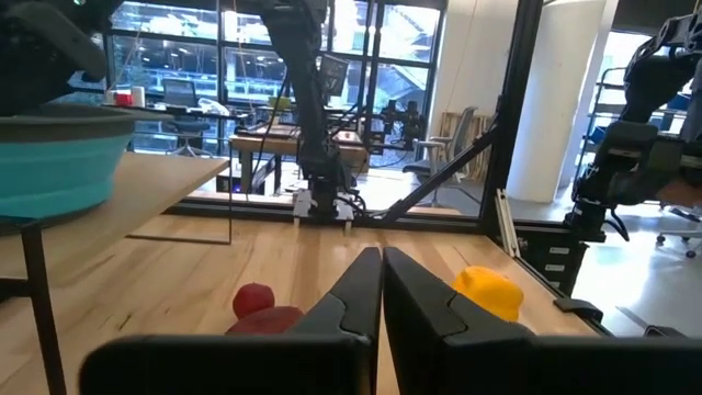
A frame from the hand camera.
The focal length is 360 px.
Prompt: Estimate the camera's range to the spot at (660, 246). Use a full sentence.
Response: The image puts the spot at (660, 246) at a depth of 3.6 meters.

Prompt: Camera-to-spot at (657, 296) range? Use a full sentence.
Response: The distance between the lens and the spot at (657, 296) is 2.5 meters.

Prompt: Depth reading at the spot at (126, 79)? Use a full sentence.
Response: The distance from the camera to the spot at (126, 79) is 3.9 meters.

